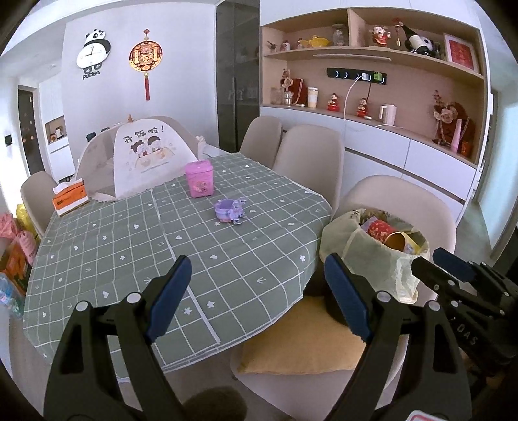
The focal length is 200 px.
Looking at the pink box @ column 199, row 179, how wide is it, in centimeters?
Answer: approx. 8 cm
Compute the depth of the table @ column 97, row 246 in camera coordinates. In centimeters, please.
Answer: approx. 38 cm
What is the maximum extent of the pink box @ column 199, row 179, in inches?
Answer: approx. 4 in
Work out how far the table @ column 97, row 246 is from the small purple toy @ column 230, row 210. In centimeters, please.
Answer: approx. 37 cm
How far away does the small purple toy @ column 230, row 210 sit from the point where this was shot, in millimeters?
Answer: approx. 455 mm
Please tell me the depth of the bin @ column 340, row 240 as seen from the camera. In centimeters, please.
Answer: approx. 39 cm
